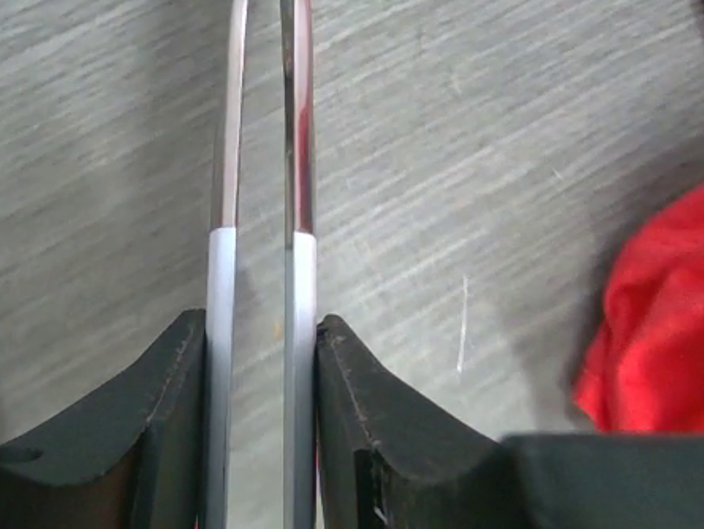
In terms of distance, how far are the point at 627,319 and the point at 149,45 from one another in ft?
0.486

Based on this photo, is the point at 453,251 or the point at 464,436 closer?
the point at 464,436

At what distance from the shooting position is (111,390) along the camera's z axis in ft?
0.317

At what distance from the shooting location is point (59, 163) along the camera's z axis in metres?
0.160

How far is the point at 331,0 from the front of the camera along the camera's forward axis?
17.7 centimetres

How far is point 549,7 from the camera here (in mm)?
197

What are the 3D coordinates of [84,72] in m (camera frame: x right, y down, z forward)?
(-0.065, -0.047, 0.159)

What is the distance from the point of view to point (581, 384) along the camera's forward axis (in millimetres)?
207

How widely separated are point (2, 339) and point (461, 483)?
0.488 feet

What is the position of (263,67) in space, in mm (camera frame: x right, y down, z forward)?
(-23, -51, 173)

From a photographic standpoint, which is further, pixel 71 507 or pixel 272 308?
pixel 272 308

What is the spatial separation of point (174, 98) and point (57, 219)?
0.137 feet

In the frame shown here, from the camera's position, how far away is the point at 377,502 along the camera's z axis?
7.2 cm

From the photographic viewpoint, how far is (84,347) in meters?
0.167

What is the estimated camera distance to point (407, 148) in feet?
0.618

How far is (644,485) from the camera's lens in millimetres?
35

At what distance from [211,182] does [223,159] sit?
1.5cm

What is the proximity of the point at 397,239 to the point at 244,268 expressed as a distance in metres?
0.043

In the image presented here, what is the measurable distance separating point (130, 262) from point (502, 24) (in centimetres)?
12.0

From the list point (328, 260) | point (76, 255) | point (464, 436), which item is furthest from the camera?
point (328, 260)

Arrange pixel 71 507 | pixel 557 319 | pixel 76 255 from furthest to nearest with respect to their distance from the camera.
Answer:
pixel 557 319 > pixel 76 255 > pixel 71 507

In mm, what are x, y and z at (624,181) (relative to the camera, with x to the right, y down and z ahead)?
(79, -25, 212)

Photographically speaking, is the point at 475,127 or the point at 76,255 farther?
the point at 475,127
